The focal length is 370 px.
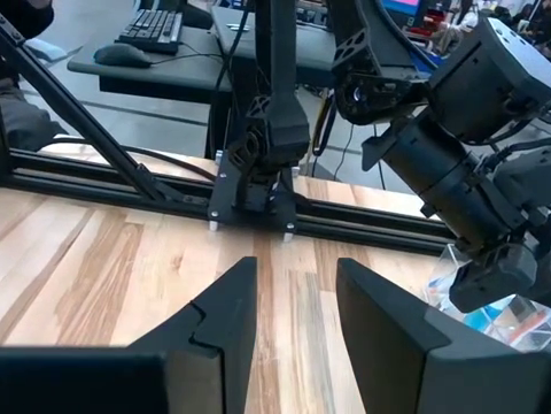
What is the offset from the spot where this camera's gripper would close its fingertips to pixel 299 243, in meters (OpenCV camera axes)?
(0.027, 0.033, 0.428)

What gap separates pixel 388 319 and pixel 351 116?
0.950ft

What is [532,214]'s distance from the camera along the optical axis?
301 millimetres

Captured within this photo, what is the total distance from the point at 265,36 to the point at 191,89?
446 mm

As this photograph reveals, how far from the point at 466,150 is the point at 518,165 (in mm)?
38

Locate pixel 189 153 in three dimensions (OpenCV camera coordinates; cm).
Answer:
(-55.2, -34.3, 237.9)

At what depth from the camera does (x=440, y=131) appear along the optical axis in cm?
30.4

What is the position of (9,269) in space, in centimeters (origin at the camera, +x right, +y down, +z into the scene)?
(-29.2, 6.9, 39.5)

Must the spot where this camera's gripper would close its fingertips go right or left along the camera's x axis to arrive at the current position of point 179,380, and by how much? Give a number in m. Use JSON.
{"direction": "left", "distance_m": 0.017}

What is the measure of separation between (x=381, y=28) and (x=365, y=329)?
33.2cm

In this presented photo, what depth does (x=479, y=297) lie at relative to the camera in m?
0.265

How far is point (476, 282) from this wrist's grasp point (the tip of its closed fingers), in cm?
20.7

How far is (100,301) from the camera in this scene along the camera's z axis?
1.270 ft

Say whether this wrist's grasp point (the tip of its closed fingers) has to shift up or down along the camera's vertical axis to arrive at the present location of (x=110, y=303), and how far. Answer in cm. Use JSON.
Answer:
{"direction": "down", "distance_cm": 8.3}

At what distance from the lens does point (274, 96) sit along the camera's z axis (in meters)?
0.446

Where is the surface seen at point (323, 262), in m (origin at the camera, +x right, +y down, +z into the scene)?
(0.065, 0.076, 0.512)

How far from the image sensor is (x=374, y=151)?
0.336 meters

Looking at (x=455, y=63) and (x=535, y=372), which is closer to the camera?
(x=535, y=372)

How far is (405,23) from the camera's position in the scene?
71.2 centimetres

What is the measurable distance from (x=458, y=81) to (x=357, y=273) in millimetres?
237

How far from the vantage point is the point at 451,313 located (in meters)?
0.456

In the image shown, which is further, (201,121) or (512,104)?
(201,121)

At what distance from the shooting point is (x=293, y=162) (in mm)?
490

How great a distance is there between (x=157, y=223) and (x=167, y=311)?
0.152m

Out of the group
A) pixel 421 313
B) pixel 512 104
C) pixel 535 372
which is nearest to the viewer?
pixel 535 372

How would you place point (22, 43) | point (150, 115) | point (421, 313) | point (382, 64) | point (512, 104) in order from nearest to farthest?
point (421, 313) < point (512, 104) < point (382, 64) < point (22, 43) < point (150, 115)
